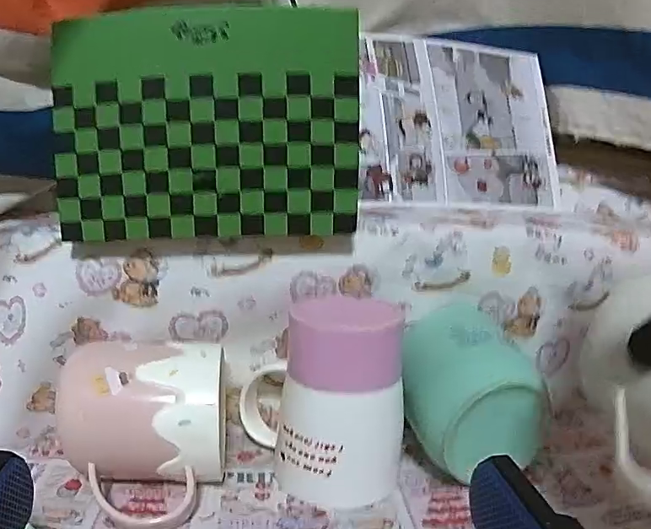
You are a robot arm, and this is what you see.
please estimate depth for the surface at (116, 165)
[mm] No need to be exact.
About 270 mm

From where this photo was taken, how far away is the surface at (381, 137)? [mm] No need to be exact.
About 423 mm

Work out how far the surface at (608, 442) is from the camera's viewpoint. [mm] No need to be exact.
About 341 mm

